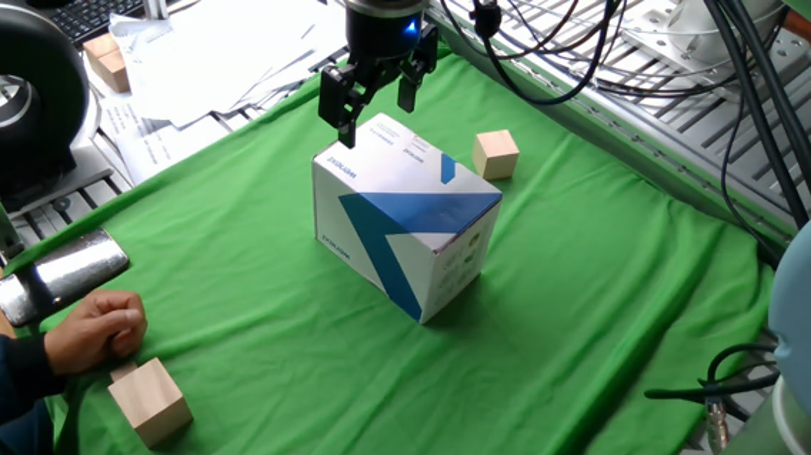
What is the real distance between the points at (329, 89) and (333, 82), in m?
0.013
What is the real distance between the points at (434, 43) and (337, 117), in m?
0.138
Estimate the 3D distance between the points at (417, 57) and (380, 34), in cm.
12.6
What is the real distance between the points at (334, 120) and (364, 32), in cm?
9.4
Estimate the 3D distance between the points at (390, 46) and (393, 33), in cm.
1.4
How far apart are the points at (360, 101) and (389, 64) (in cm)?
4.8
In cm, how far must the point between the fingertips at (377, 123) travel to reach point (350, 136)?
5.3
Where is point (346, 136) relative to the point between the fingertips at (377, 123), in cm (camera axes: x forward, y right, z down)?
-3.6, -3.5, 2.1
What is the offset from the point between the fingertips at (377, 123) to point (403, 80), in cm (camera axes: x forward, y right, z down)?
-0.6, 2.9, -4.7
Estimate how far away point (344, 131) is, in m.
0.704
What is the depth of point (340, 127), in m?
0.702
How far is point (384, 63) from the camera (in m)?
0.665
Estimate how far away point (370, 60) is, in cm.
65.3
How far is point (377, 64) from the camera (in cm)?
66.2
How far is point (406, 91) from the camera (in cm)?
74.7
